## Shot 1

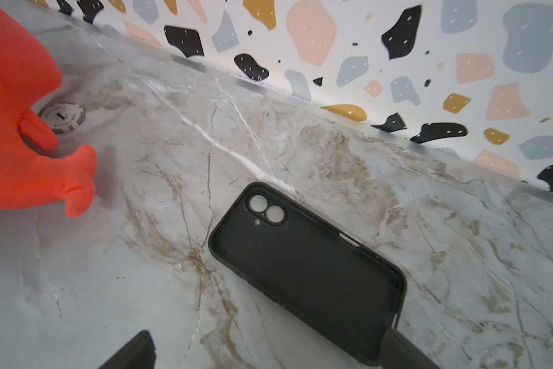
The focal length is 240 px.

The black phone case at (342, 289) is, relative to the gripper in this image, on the right.
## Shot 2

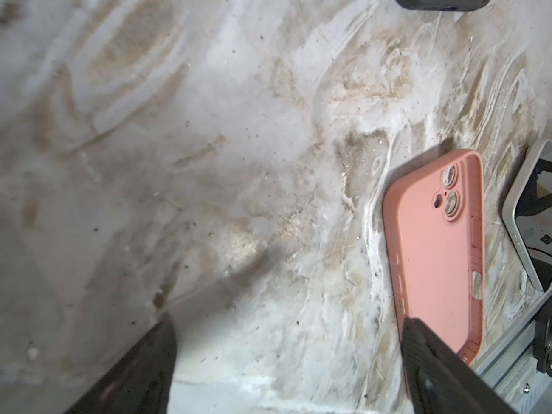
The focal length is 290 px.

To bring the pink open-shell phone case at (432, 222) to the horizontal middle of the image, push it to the left.
